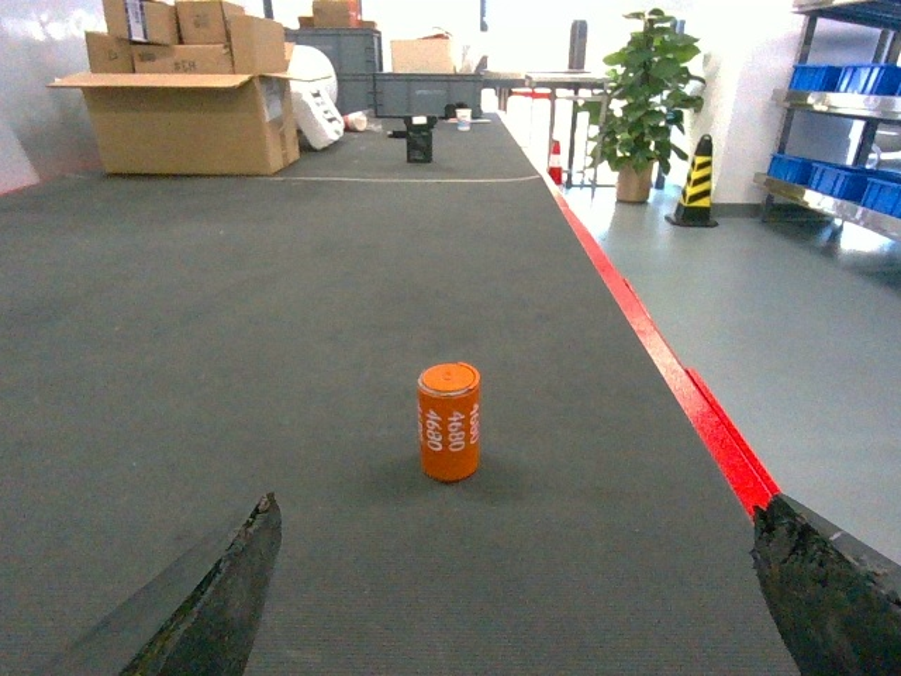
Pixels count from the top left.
the orange cap width estimate (centimetres)	4
the orange cap depth estimate (centimetres)	39
object length the orange cap (centimetres)	9
